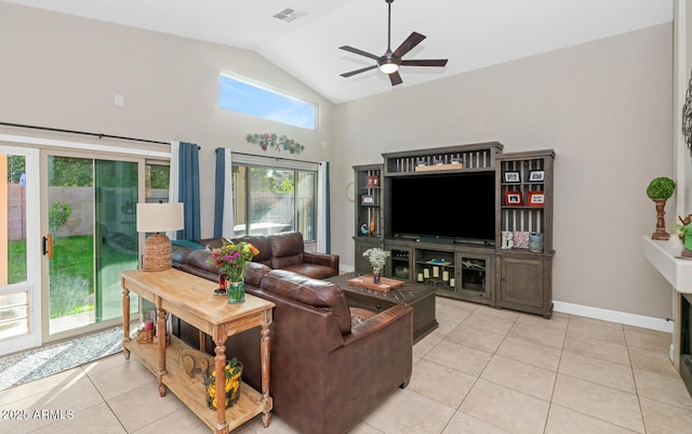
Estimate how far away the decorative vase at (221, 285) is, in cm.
235.5
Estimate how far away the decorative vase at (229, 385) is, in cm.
210.5
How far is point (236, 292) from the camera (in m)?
2.123
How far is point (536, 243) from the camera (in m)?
4.219
